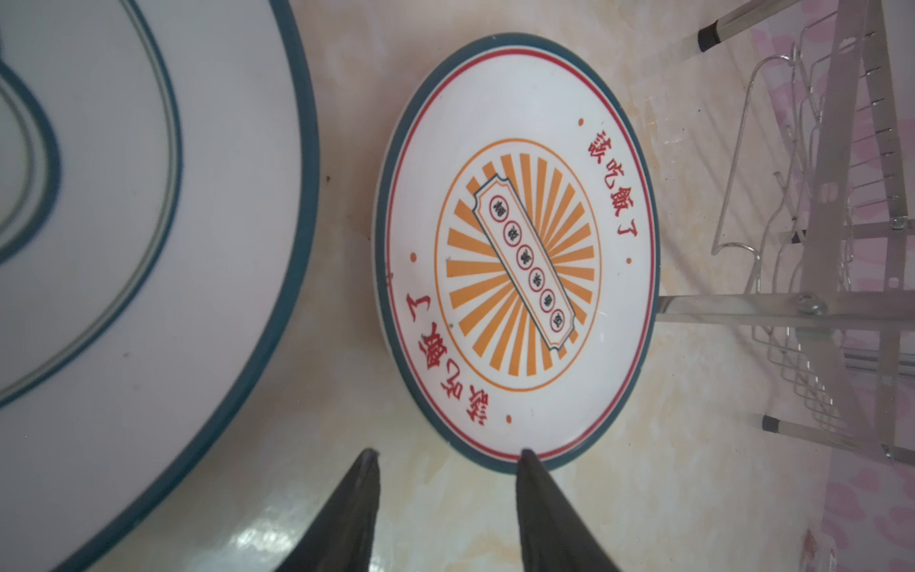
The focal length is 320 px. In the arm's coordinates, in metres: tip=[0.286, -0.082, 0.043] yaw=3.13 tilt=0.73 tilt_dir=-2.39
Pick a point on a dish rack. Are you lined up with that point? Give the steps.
Dish rack: at (798, 304)
Spot straight below the gripper: (392, 427)
Error right in the image ≈ 0.161 m
Error up in the image ≈ 0.043 m
Image right, in the arm's axes = (cos(yaw), sin(yaw)) = (cos(3.13), sin(3.13)) = (-1.000, 0.012)
Image up, in the arm's axes = (-sin(yaw), cos(yaw)) = (-0.012, -1.000)
Move = error right * image right + error up * image up = 0.161 * (-1.000, 0.012) + 0.043 * (-0.012, -1.000) = (-0.162, -0.041) m
New position = tip + move = (0.286, -0.082) + (-0.162, -0.041) = (0.124, -0.123) m
Distance to move = sqrt((-0.162)^2 + (-0.041)^2) = 0.167 m
Lined up (within 0.02 m)? 0.167 >= 0.02, so no
